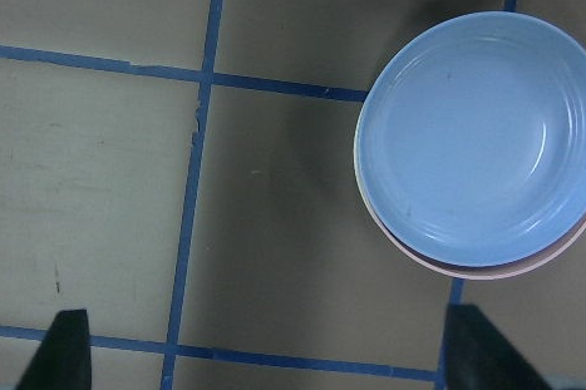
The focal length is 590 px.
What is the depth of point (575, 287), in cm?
52.5
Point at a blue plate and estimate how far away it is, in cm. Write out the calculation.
Pixel: (483, 141)
Endpoints: (392, 232), (579, 45)
Span in pixels = √((579 - 392)² + (232 - 45)²) = 264 px
True span ≈ 20.6 cm
Depth = focal length · true span / span in pixels = 590 · 20.6 / 264 = 46.0 cm
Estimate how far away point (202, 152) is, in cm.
49.9
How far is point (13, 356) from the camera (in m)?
0.52
